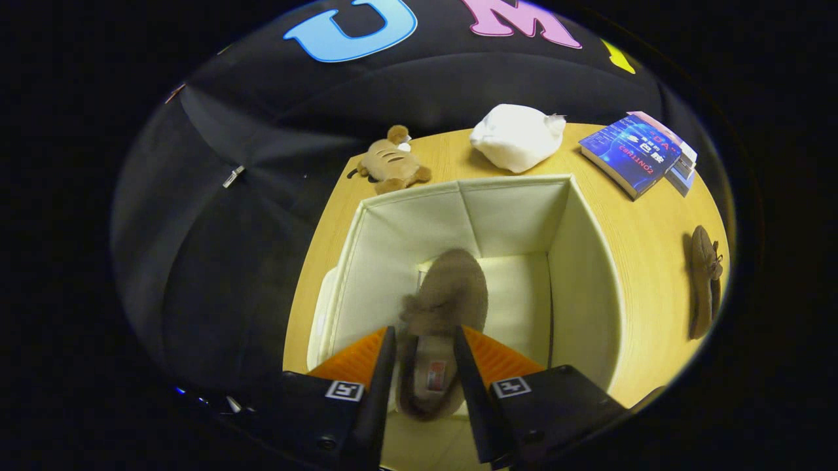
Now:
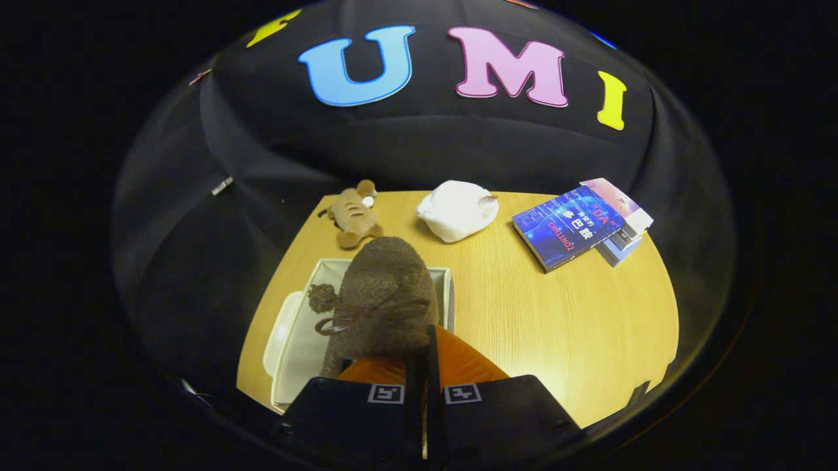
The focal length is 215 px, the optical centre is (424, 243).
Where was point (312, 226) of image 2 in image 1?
[343, 189]
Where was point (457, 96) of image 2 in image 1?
[474, 36]
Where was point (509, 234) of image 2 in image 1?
[580, 161]
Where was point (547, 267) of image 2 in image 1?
[635, 192]
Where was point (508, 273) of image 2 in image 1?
[597, 204]
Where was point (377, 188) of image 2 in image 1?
[410, 134]
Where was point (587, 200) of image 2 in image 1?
[643, 127]
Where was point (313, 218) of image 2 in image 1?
[342, 181]
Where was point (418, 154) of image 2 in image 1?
[448, 93]
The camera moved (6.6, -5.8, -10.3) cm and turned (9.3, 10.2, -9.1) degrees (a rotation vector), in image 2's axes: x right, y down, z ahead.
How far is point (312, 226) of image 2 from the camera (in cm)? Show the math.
In image 1: (343, 189)
Lens distortion: too large to triangulate
Depth by eye ≈ 60.7 cm
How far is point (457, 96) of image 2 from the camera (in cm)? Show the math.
In image 1: (474, 36)
Lens distortion: too large to triangulate
Depth by eye ≈ 45.3 cm
